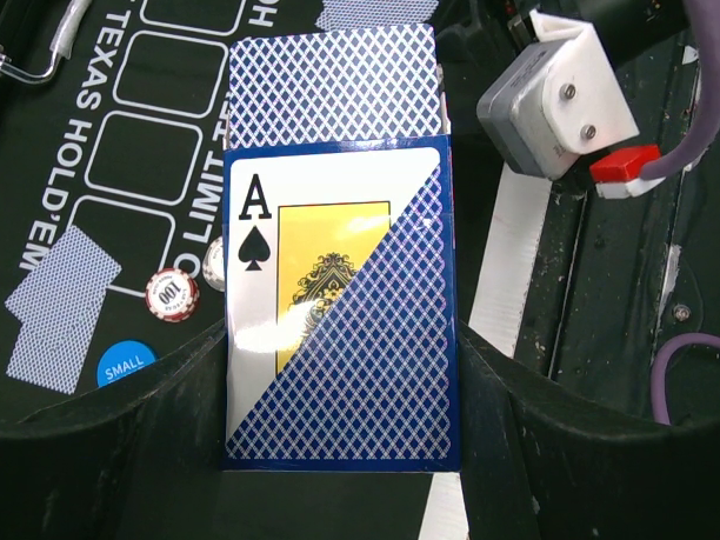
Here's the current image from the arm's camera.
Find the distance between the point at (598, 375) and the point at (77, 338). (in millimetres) Approximately 406 mm.
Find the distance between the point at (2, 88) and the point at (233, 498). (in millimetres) Approximately 468 mm.
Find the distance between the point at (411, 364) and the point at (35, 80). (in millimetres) Approximately 453 mm.
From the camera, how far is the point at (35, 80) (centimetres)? The depth is 40.3 cm.
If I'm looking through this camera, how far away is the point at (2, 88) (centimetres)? Close to 40.5 cm.
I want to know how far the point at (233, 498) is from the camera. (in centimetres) About 9.9 cm.
